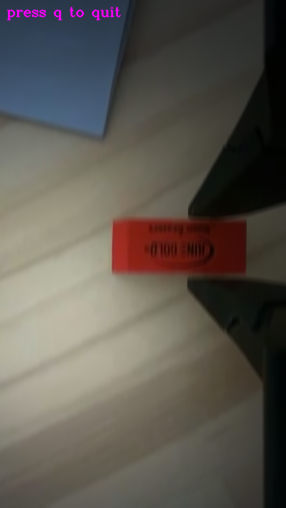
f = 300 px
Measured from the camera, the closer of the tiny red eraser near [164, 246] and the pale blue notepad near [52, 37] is the tiny red eraser.
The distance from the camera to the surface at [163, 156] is 13 centimetres.
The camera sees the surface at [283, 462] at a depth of 3 centimetres.
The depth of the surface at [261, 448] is 12 centimetres.
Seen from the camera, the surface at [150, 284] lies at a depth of 13 centimetres.
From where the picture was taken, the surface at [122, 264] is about 11 centimetres away.
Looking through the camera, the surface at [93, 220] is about 13 centimetres away.
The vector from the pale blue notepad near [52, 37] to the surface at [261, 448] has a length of 19 centimetres.
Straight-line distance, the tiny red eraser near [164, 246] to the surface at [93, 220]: 4 centimetres.
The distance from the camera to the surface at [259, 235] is 13 centimetres.
